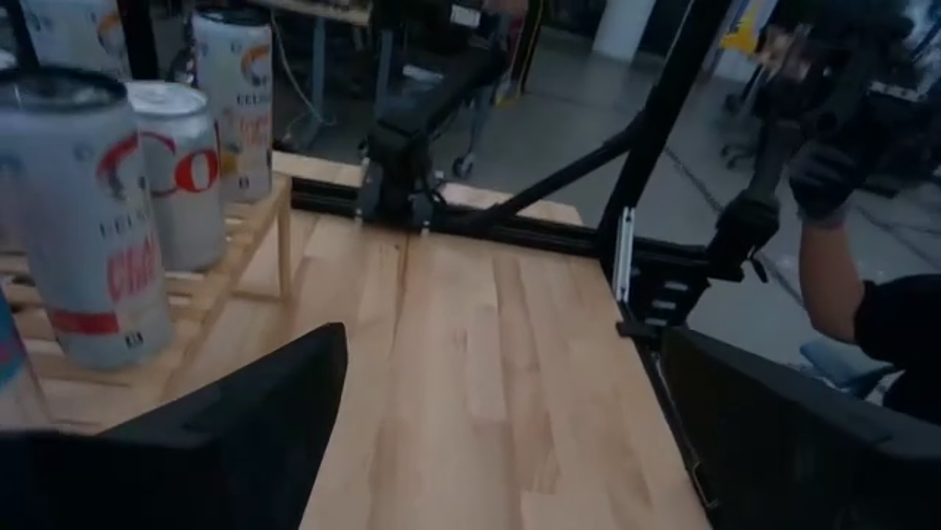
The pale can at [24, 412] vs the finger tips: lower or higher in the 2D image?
Lower.
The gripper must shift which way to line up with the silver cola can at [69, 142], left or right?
left
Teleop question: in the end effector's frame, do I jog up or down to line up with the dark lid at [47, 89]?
up
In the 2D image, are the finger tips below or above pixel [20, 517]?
Above.
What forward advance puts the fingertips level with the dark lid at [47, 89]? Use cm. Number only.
11.7
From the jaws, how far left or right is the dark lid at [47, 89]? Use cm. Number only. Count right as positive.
-19.1
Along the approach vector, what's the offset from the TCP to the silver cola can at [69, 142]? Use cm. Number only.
10.8
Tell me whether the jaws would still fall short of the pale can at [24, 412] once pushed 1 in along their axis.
Yes.
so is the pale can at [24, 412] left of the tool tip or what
Yes.
